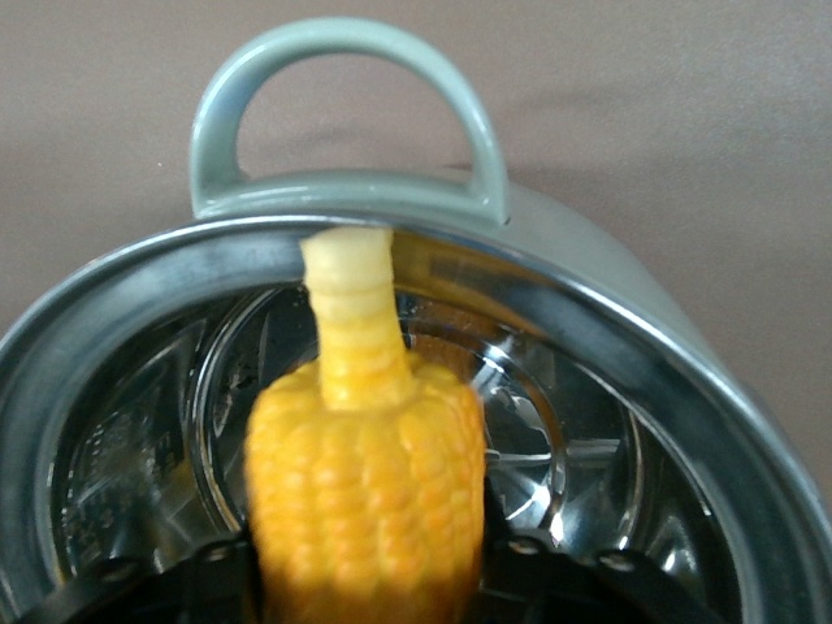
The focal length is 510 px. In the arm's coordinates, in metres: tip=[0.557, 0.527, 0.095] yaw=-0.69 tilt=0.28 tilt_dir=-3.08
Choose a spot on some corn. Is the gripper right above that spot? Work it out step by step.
Corn: pixel (365, 445)
Where the gripper would land: (434, 377)
Offset right in the image ≈ 0.009 m (as if seen from straight overhead; perspective puts the point's pixel left of the landing spot)
Offset up in the image ≈ 0.047 m (as if seen from straight overhead; perspective puts the point's pixel below the landing spot)
Image right, in the arm's axes = (cos(yaw), sin(yaw)) = (cos(-0.69), sin(-0.69)) = (0.771, -0.637)
Image up, in the arm's axes = (-sin(yaw), cos(yaw)) = (0.637, 0.771)
Move = offset right × image right + offset up × image up = 0.009 × (0.771, -0.637) + 0.047 × (0.637, 0.771) = (0.037, 0.031) m
Goal = tip + move = (0.557, 0.527) + (0.037, 0.031) = (0.594, 0.558) m
Length of the move = √(0.037² + 0.031²) = 0.048 m
Lined up (within 0.02 m)? 0.048 ≥ 0.02, so no
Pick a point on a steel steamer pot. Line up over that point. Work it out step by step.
Steel steamer pot: pixel (628, 442)
Where the gripper would land: (434, 377)
Offset right in the image ≈ 0.080 m
Offset up in the image ≈ 0.010 m (as if seen from straight overhead; perspective puts the point's pixel below the landing spot)
Image right, in the arm's axes = (cos(yaw), sin(yaw)) = (cos(-0.69), sin(-0.69)) = (0.771, -0.637)
Image up, in the arm's axes = (-sin(yaw), cos(yaw)) = (0.637, 0.771)
Move = offset right × image right + offset up × image up = 0.080 × (0.771, -0.637) + 0.010 × (0.637, 0.771) = (0.068, -0.043) m
Goal = tip + move = (0.557, 0.527) + (0.068, -0.043) = (0.625, 0.484) m
Length of the move = √(0.068² + (-0.043)²) = 0.080 m
Lined up before moving (within 0.02 m)? 0.080 ≥ 0.02, so no
